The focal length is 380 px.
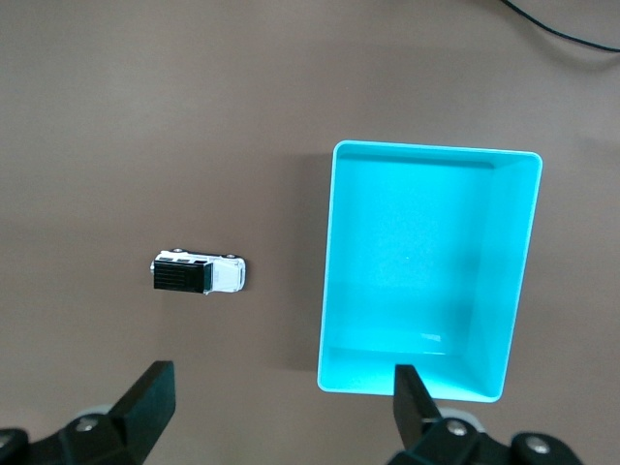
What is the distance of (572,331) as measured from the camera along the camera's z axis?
22.39 inches

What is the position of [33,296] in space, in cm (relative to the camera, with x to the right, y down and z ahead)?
(-43.8, 9.9, 58.2)

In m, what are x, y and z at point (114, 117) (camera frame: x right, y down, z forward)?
(-0.280, -0.165, 0.528)

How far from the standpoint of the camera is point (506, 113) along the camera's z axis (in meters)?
0.513

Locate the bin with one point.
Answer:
[504,262]

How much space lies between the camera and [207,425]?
0.617 meters

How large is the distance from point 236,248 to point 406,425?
45.7 centimetres

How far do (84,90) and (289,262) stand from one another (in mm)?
377

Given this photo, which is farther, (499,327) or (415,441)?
(499,327)

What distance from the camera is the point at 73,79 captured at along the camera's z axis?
520 mm

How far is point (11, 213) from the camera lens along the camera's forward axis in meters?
0.558

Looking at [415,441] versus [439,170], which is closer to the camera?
[415,441]

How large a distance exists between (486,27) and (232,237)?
0.454m

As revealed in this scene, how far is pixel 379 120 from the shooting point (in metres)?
0.519

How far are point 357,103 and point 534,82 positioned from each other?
240mm

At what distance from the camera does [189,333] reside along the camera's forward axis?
1.928ft

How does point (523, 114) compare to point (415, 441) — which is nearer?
point (415, 441)

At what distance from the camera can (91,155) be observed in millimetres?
539
